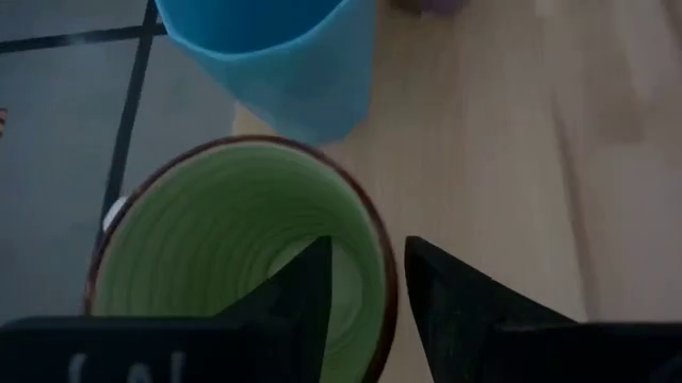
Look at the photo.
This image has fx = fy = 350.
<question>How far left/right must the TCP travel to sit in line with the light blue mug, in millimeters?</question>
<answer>32 millimeters to the left</answer>
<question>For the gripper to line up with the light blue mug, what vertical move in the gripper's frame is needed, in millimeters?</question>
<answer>62 millimeters up</answer>
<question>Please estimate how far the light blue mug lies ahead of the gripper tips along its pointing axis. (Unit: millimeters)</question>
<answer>37 millimeters</answer>
